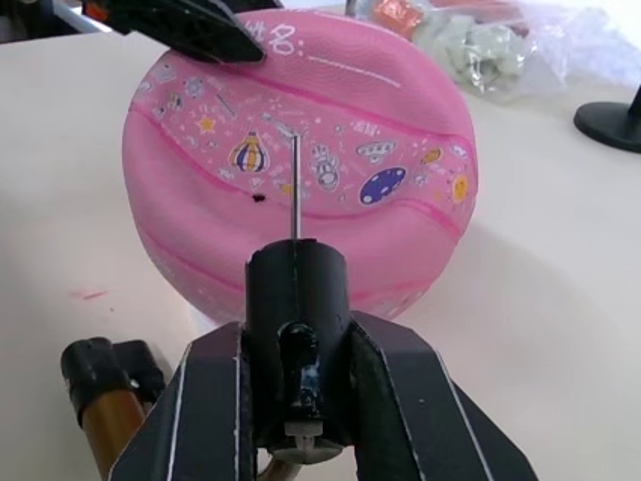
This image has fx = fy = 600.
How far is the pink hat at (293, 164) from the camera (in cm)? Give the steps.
Real size ≈ 14.7 cm
Edge pixels: (124, 167), (474, 161)
Size in pixels = √((474 - 124)² + (167 - 161)²) = 350 px
Distance = focal length × real size / size in pixels = 600 × 14.7 / 350 = 25.2 cm
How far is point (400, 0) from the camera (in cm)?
67.3
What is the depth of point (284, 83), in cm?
26.9
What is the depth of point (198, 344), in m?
0.089
